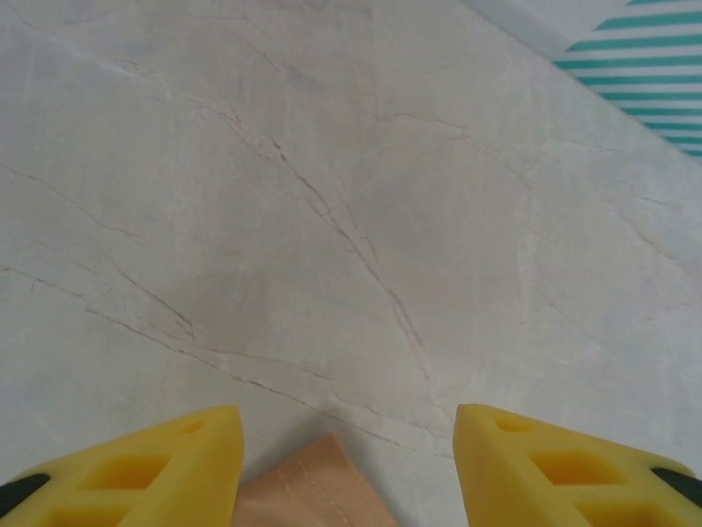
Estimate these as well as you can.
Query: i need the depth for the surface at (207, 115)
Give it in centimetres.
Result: about 12.3 cm
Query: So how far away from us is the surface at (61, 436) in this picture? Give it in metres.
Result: about 0.106 m
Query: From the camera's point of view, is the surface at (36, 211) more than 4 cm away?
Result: yes
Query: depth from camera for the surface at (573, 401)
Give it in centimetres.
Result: about 14.9 cm
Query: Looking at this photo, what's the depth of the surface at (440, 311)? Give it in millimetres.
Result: about 138 mm
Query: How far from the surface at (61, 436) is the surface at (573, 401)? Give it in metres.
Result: about 0.156 m
